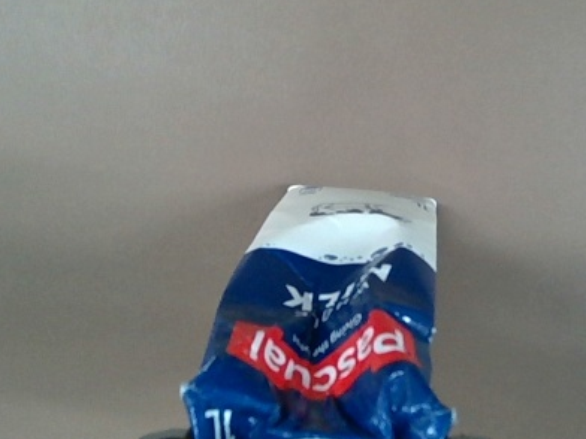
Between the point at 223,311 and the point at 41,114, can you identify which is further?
the point at 41,114

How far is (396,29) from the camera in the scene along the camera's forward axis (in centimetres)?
28.9

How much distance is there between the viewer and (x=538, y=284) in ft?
0.984

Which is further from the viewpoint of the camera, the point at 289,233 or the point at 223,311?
the point at 289,233

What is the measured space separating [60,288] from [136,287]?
0.041 meters

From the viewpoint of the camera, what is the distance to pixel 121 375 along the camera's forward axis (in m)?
0.333

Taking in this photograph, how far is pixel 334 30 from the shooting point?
0.293 metres

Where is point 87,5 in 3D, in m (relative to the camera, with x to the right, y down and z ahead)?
(-0.104, -0.110, 0.305)

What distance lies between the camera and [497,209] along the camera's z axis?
29.7cm

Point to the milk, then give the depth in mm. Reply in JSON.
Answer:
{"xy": [329, 332], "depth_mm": 133}

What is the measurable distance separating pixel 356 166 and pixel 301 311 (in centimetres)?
17.1

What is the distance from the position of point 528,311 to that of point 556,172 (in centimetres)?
7.7

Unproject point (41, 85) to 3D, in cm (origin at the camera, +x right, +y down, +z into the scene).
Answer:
(-13.0, -7.0, 31.4)

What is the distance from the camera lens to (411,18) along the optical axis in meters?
0.288

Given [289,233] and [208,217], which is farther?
[208,217]

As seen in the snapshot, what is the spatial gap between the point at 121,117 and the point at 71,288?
97 millimetres

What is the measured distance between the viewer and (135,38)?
1.000 feet

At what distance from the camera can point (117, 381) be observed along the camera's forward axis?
0.334 meters
